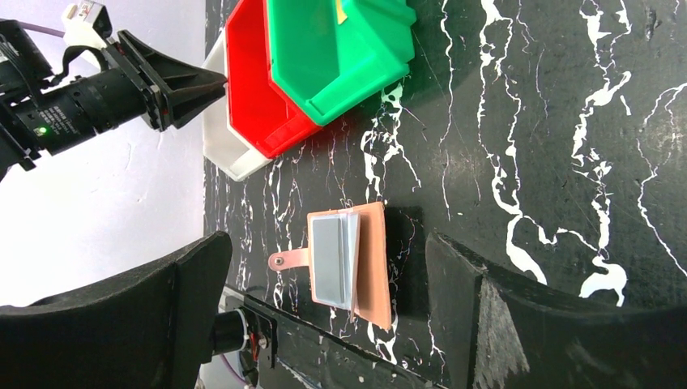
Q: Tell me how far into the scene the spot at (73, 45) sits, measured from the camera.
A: Maybe 39.6 centimetres.
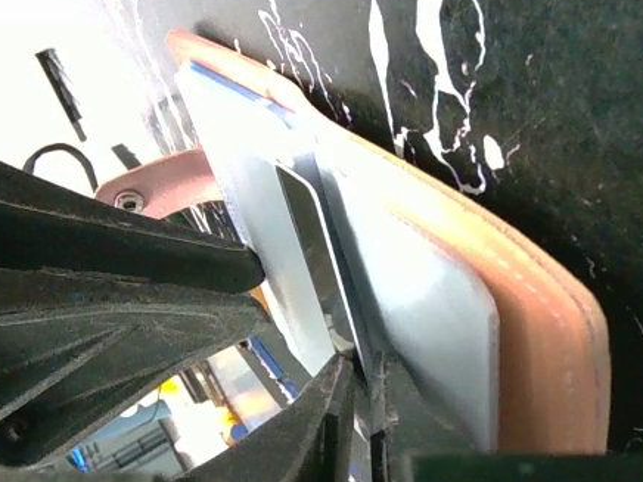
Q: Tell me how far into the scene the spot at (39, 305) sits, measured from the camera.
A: Maybe 14.7 centimetres.
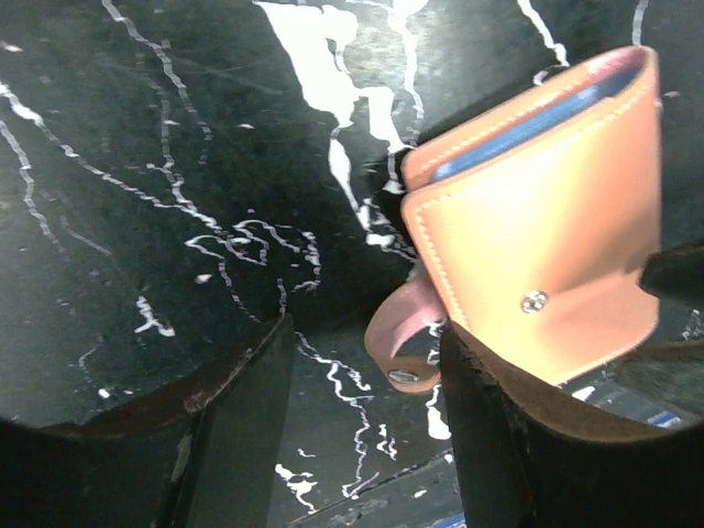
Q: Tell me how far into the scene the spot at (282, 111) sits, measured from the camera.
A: Maybe 11.4 centimetres.
